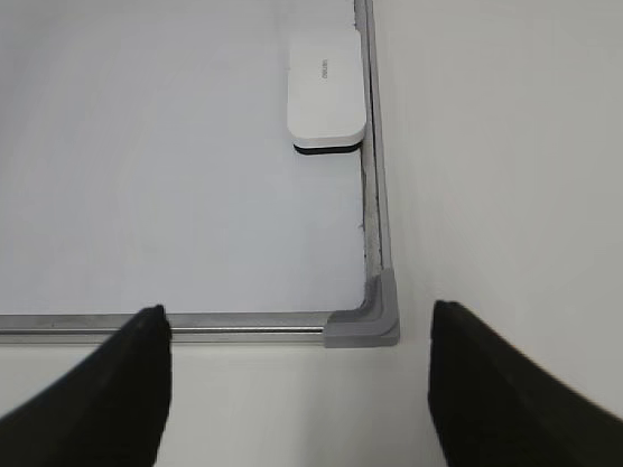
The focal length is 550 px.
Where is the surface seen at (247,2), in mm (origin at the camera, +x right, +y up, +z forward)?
(-68, 245, 581)

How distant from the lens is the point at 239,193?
1.426ft

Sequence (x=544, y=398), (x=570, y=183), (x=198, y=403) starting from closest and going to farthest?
1. (x=544, y=398)
2. (x=198, y=403)
3. (x=570, y=183)

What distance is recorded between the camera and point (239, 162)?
0.453 m

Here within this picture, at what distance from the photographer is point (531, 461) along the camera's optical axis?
0.074 metres

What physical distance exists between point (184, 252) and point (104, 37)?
295mm

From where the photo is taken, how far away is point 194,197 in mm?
436

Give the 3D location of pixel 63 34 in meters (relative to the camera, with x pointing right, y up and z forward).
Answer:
(-0.261, 0.210, 0.577)

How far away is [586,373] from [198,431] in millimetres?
237

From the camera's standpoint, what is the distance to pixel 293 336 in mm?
359

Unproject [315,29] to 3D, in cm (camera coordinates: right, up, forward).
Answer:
(0.4, 20.1, 54.0)

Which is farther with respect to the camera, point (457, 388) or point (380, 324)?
point (380, 324)

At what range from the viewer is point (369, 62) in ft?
1.690

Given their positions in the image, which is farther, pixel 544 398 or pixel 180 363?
pixel 180 363

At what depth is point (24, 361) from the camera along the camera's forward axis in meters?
0.371

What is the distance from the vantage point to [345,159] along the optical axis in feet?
1.459

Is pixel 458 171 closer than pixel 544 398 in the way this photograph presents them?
No

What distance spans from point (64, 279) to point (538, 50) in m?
0.448

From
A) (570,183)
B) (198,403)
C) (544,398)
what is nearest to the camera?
(544,398)

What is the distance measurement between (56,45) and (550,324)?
0.530 metres

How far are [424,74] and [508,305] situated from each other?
0.771 ft

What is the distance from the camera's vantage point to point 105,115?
498 millimetres

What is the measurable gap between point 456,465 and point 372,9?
53.2 centimetres
